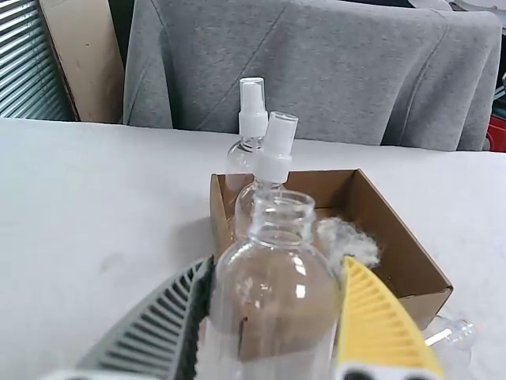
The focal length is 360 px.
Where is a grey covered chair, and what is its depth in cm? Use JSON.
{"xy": [317, 71], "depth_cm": 44.4}
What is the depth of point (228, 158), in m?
0.314
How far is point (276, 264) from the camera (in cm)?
10.6
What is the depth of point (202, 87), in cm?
48.5
